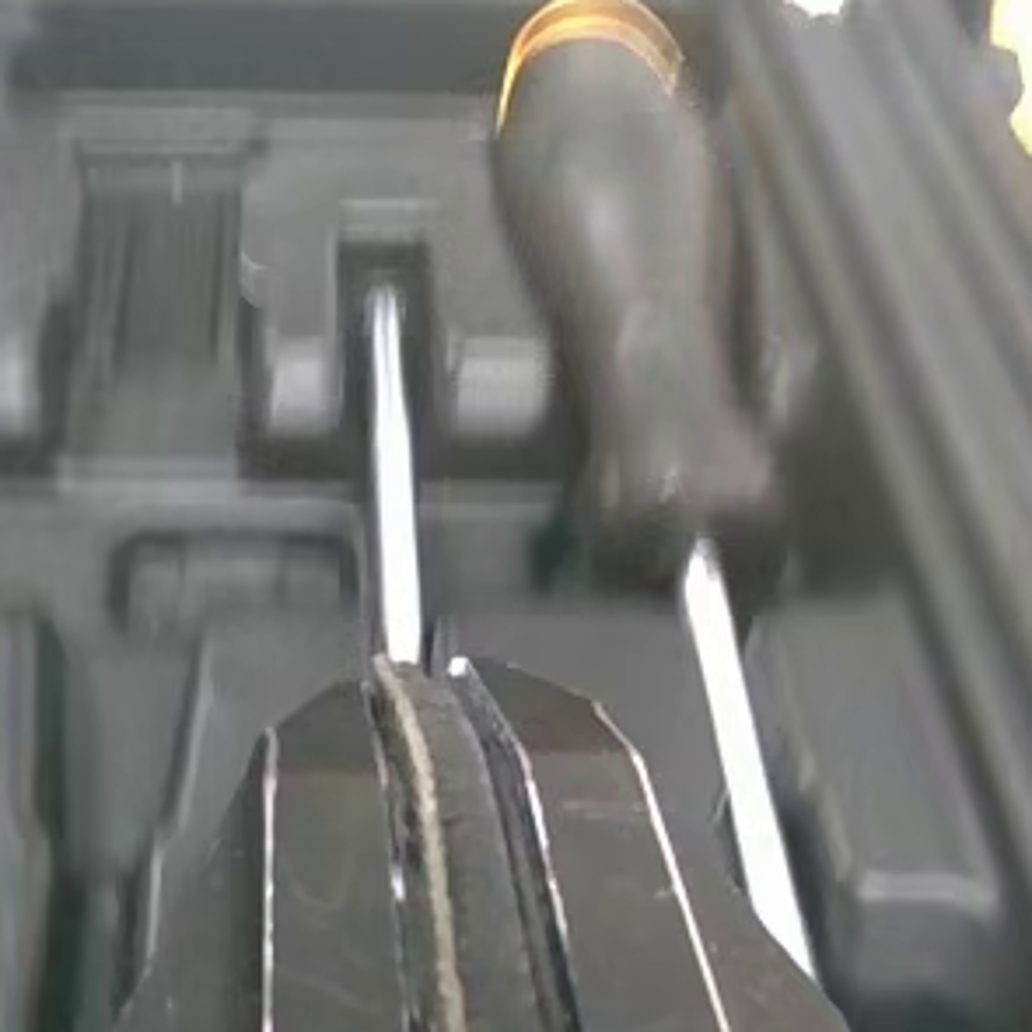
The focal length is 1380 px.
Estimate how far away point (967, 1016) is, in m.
0.105
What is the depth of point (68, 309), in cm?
15.3
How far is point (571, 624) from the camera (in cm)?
12.3
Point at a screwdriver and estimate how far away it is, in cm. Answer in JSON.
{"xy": [606, 173], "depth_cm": 15.4}
